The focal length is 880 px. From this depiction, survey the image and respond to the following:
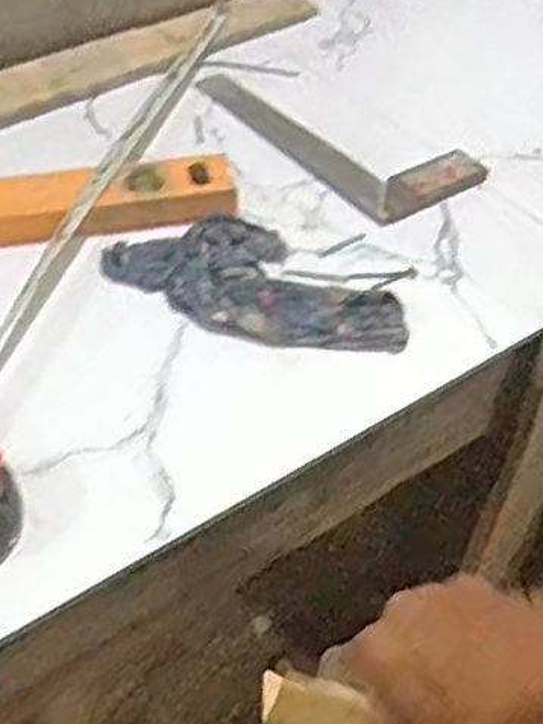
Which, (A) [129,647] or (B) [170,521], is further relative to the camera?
(A) [129,647]

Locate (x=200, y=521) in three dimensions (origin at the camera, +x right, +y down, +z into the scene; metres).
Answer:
(-0.043, 0.098, 0.544)

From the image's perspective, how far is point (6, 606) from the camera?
0.50m

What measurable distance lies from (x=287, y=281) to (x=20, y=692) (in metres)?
0.43

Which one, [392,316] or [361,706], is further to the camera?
[392,316]

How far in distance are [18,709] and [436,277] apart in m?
0.52

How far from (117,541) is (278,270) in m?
0.27

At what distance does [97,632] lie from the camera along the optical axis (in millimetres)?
817

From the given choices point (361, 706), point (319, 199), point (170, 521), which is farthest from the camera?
point (319, 199)

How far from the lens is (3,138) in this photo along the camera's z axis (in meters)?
0.86

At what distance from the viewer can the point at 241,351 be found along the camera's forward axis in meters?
0.65

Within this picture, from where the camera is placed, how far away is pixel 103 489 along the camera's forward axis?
0.56 m

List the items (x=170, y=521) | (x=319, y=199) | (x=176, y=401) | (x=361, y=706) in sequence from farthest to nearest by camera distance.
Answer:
(x=319, y=199)
(x=176, y=401)
(x=170, y=521)
(x=361, y=706)

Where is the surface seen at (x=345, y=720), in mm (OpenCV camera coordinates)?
(34, 167, 407)

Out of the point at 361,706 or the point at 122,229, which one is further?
the point at 122,229

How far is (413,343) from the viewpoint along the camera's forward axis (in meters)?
0.66

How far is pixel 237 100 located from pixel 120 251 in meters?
0.27

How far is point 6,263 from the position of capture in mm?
686

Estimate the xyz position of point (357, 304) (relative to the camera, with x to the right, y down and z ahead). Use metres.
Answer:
(0.065, -0.044, 0.669)

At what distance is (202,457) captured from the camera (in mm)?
581

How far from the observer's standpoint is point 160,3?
3.280 feet

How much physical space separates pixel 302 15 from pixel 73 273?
1.767ft

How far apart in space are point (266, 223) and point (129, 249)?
0.388 feet
